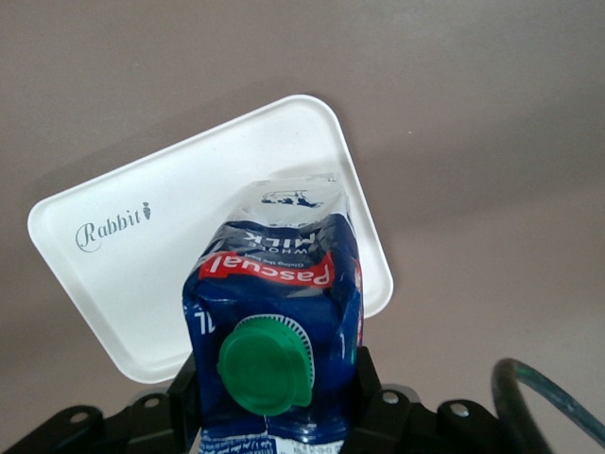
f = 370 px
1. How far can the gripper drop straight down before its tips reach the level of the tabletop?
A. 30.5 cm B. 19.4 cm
B.
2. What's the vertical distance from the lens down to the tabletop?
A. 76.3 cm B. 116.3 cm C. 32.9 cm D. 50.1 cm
C.
